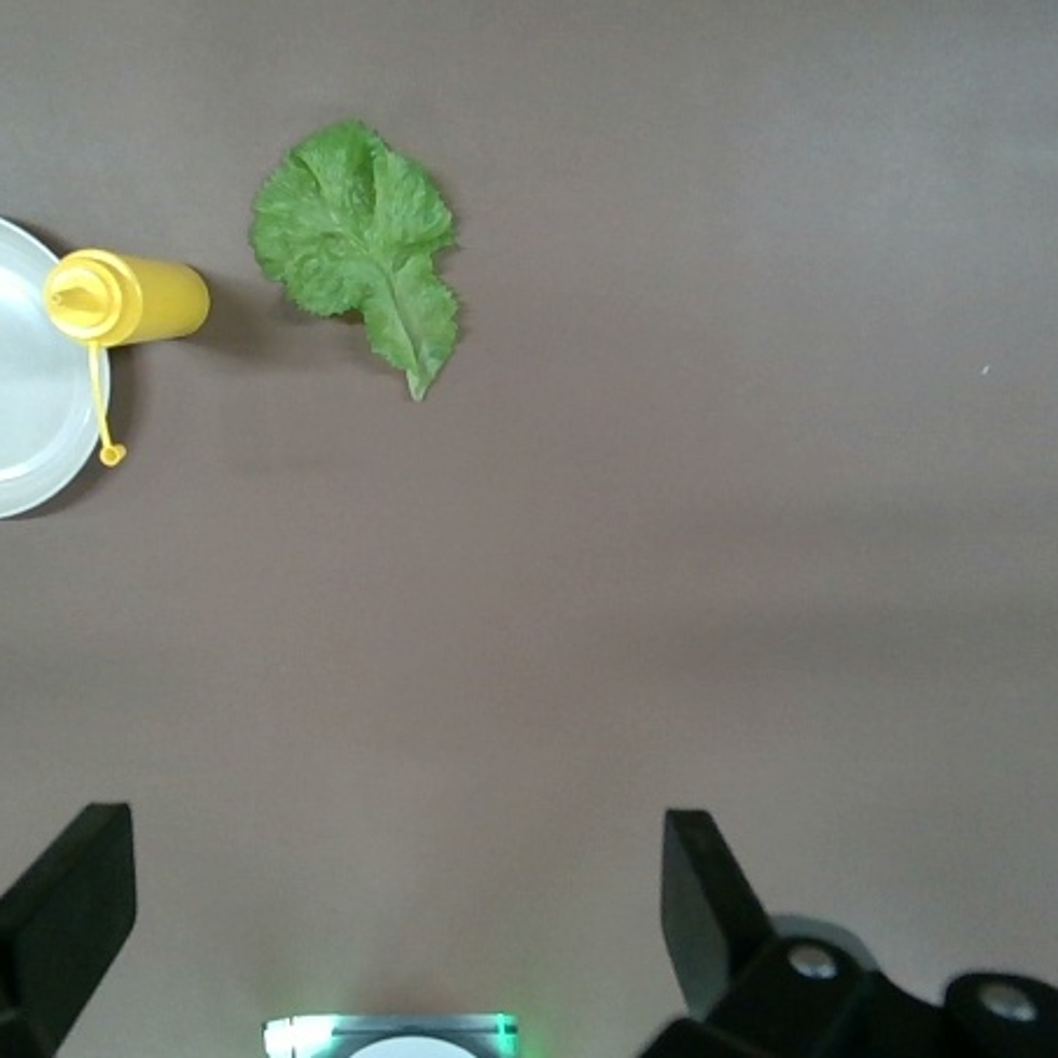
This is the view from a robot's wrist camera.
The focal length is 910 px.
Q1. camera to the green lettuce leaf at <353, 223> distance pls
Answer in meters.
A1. about 0.563m

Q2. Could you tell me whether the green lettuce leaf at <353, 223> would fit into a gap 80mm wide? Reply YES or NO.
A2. NO

